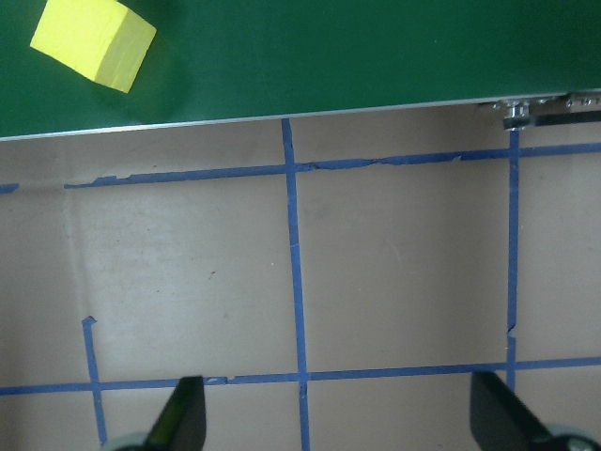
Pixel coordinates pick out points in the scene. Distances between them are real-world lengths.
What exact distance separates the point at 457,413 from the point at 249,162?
1.249 ft

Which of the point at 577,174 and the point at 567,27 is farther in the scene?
the point at 577,174

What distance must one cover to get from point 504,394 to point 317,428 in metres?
0.441

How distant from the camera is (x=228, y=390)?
0.515m

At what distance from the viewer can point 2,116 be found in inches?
15.60

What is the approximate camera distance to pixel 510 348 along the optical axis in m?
0.499

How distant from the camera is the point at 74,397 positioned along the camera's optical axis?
1.714 feet

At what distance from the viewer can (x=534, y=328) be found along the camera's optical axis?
1.623 feet

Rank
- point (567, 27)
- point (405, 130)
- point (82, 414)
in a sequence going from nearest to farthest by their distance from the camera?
point (567, 27) → point (405, 130) → point (82, 414)

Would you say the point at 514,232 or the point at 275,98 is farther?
the point at 514,232

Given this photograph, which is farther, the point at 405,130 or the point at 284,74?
the point at 405,130

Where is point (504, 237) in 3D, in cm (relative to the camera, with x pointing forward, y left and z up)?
(48.0, -22.1, -1.4)

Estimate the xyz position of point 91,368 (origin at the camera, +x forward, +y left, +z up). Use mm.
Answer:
(516, 253, -171)

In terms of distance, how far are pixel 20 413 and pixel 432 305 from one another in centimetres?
51.3

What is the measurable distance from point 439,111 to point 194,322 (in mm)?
360

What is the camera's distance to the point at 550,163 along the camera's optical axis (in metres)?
0.466

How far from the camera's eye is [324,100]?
1.264ft

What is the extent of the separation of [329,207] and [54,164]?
307mm

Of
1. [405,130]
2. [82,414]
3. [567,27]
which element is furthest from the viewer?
[82,414]

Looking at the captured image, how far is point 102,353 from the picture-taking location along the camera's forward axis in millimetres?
513

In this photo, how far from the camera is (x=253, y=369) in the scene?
51.1cm

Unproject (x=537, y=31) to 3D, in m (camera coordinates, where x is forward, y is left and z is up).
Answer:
(0.378, -0.204, 0.169)

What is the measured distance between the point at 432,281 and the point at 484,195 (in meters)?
0.109
